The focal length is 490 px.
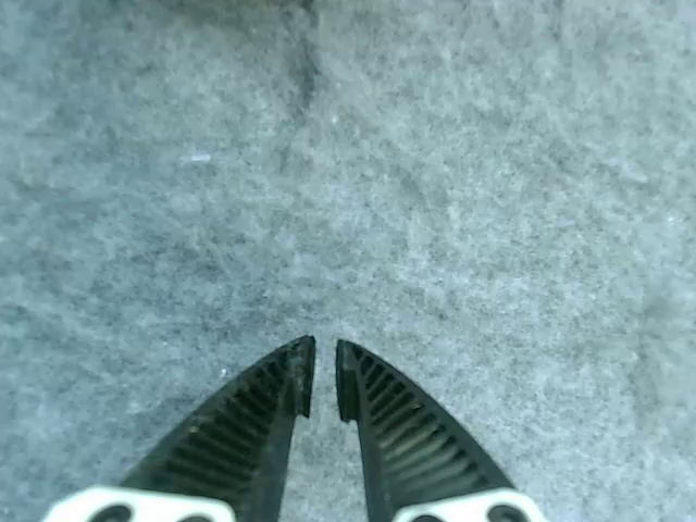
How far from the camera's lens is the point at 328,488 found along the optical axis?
0.416 feet

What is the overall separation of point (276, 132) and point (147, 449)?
0.087 metres

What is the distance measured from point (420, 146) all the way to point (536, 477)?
0.098 metres

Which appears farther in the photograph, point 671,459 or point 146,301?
point 671,459

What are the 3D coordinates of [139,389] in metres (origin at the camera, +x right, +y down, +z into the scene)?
(-0.054, 0.031, 0.121)

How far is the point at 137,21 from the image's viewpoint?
5.06 inches

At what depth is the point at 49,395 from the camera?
11.7cm

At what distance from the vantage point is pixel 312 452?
0.127 m

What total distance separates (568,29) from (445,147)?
0.180ft

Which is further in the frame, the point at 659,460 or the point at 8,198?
the point at 659,460

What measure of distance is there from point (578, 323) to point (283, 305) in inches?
3.32

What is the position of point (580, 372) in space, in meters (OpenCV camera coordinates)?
(0.063, 0.032, 0.141)

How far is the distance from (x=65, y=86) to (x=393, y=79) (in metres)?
0.085

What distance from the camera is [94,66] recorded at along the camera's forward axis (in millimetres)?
126

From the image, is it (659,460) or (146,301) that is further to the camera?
(659,460)

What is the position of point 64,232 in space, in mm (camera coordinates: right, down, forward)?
(-73, -7, 121)

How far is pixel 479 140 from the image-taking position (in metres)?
0.141

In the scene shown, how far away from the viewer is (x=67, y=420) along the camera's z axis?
11.7 cm

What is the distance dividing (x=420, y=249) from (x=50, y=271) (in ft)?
0.307

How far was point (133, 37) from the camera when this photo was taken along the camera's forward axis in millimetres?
128

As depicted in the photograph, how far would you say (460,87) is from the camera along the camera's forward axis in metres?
0.142
